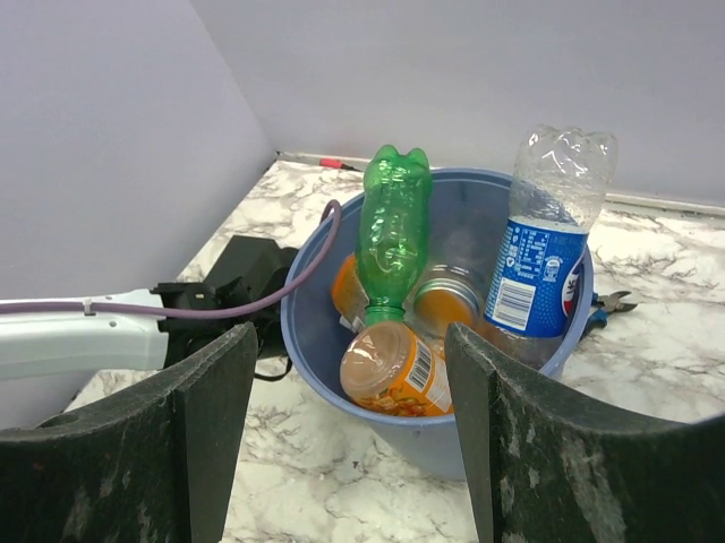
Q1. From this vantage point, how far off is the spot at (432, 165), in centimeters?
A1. About 85.9 centimetres

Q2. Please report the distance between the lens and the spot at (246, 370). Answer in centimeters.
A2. About 13.7 centimetres

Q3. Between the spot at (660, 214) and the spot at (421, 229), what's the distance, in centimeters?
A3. About 48.0 centimetres

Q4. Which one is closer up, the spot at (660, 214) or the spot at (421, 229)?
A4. The spot at (421, 229)

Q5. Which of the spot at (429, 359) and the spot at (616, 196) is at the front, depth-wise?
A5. The spot at (429, 359)

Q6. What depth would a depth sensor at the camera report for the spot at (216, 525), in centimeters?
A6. About 11.0 centimetres

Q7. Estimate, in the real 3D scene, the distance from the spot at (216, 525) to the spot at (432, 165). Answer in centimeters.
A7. About 81.5 centimetres

